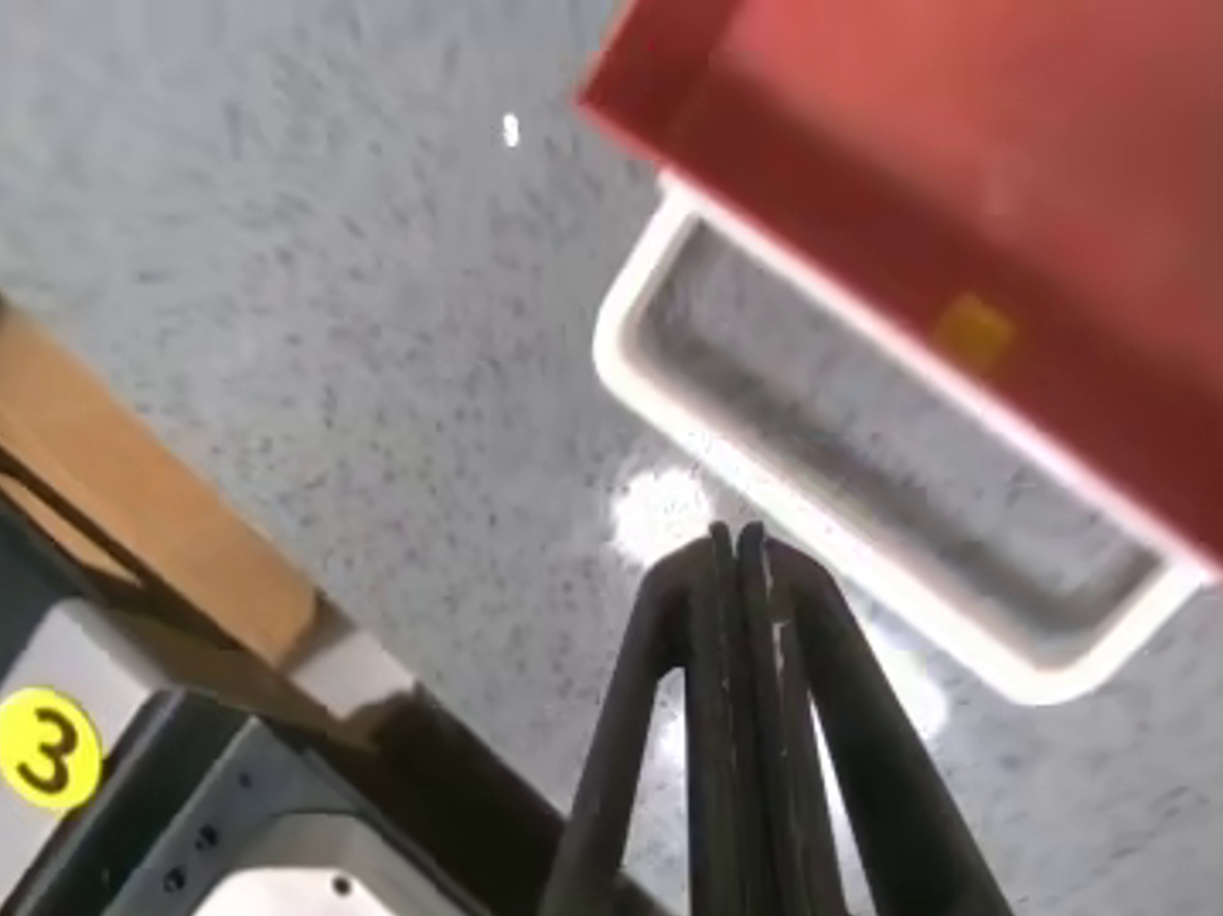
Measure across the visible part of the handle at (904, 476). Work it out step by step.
Real size ~ 15.0 cm
Opposite edges: (628, 258), (1130, 655)
Size in the image = sqrt((1130 - 628)**2 + (655 - 258)**2) = 640 px
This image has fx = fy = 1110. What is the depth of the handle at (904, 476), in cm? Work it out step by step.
Depth = focal length * real size / size in the image = 1110 * 15.0 / 640 = 26.0 cm
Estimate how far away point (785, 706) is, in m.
0.095
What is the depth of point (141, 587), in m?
0.450
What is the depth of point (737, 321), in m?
0.294
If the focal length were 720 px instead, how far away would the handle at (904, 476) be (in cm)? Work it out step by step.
Depth = focal length * real size / size in the image = 720 * 15.0 / 640 = 16.9 cm
